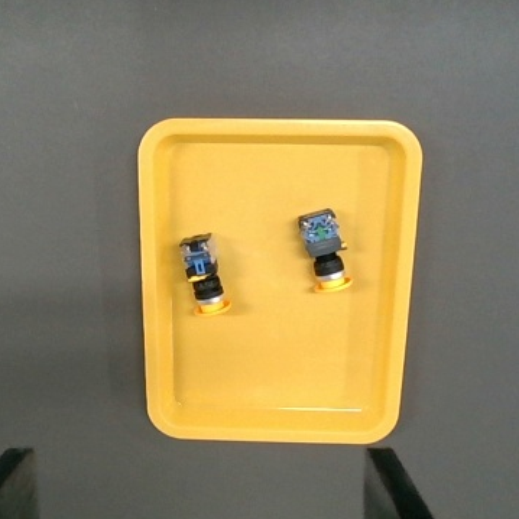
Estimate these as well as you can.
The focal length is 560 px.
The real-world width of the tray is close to 26 centimeters.
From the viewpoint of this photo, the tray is 60 centimeters away.
